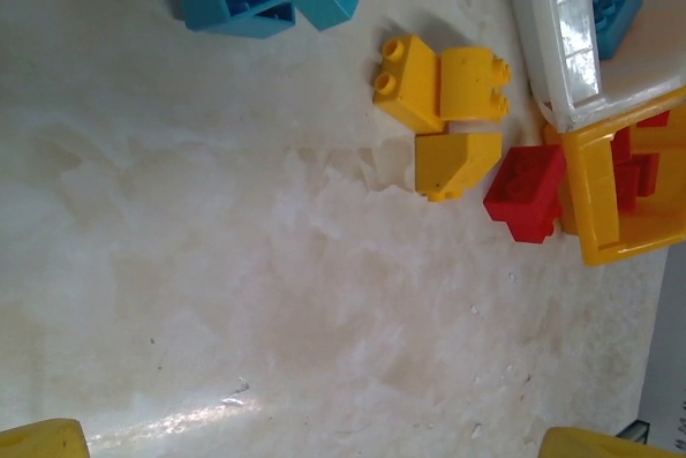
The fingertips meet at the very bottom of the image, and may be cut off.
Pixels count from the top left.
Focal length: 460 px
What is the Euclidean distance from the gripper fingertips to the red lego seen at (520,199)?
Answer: 23.5 centimeters.
